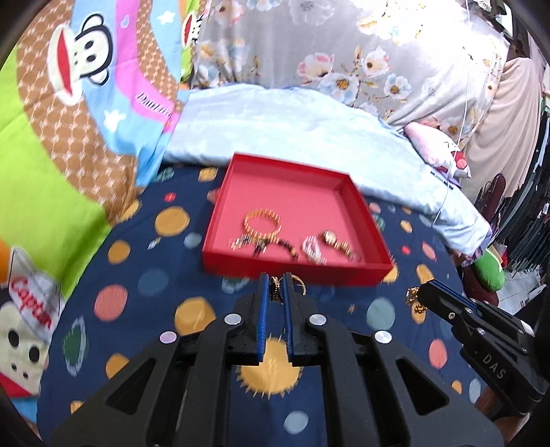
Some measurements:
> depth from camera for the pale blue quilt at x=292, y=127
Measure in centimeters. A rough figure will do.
60 centimeters
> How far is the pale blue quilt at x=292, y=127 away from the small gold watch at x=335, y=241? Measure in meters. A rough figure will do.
0.43 meters
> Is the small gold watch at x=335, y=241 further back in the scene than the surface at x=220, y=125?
no
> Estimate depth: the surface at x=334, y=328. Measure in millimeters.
72 millimeters
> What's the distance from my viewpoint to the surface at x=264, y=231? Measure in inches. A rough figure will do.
12 inches
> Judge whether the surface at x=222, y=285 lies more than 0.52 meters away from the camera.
no
